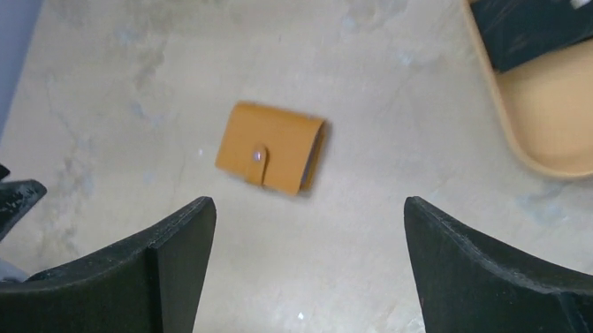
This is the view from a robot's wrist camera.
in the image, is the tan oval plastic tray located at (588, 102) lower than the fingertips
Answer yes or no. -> No.
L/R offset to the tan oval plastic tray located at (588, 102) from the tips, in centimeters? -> The left/right displacement of the tan oval plastic tray located at (588, 102) relative to the tool tip is 21.1 centimeters to the right.
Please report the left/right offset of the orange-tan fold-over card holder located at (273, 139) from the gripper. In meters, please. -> I need to move sideways to line up with the orange-tan fold-over card holder located at (273, 139), and the move is 0.037 meters to the left.
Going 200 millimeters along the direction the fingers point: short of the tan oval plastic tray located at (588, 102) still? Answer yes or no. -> No.
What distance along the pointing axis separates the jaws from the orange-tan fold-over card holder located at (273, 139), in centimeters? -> Ignoring sideways offset, the orange-tan fold-over card holder located at (273, 139) is ahead of the fingertips along the gripper's axis by 17.6 centimeters.
